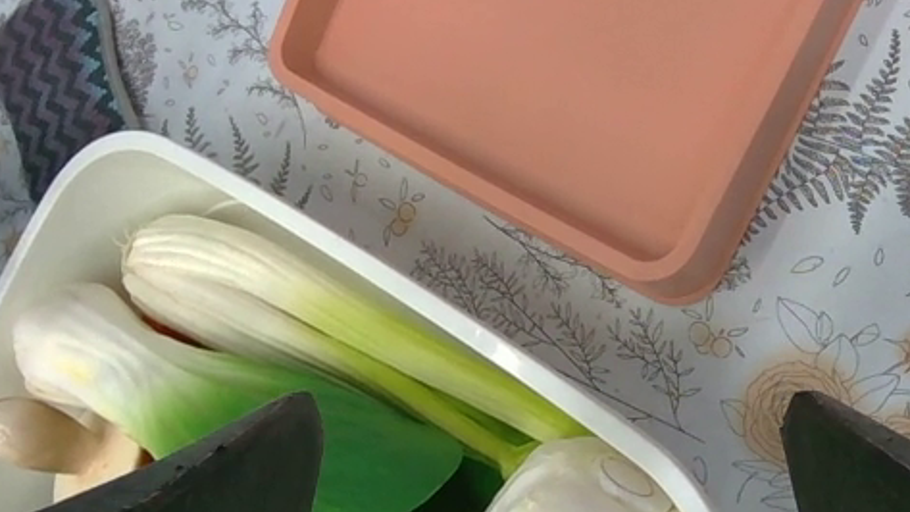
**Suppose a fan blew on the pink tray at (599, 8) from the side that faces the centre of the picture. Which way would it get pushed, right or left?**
Right.

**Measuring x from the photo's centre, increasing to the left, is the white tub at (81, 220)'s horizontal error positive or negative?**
Positive.

